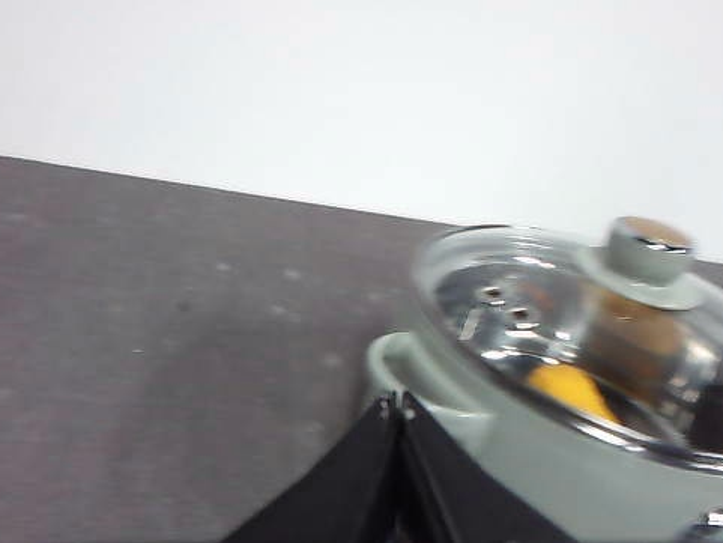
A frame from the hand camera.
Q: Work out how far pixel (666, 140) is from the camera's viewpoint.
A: About 856 mm.
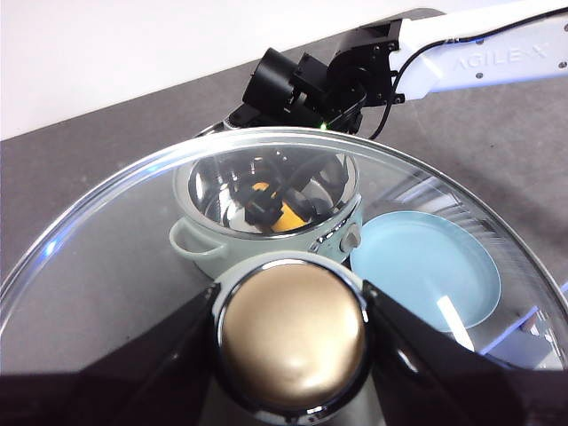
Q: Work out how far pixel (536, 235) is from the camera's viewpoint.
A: About 597 mm.
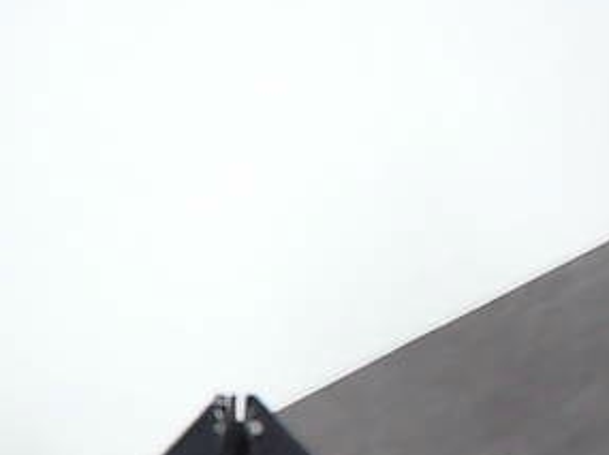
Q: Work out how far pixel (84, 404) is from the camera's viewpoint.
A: About 833 mm.
